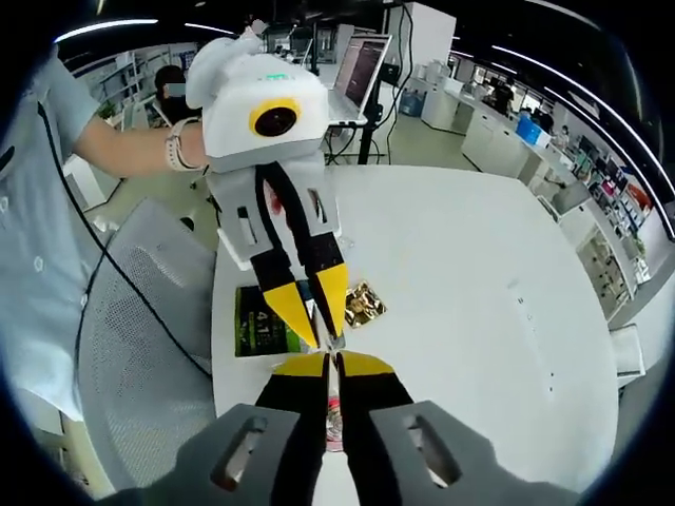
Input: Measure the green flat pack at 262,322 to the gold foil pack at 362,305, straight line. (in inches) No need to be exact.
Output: 6 in
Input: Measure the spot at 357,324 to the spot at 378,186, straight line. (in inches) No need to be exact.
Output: 14 in
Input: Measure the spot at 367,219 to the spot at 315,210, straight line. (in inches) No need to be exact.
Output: 13 in
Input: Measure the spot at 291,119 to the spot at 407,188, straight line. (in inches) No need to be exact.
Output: 20 in
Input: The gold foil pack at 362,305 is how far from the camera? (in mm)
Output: 333 mm
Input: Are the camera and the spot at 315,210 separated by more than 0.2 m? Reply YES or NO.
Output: NO
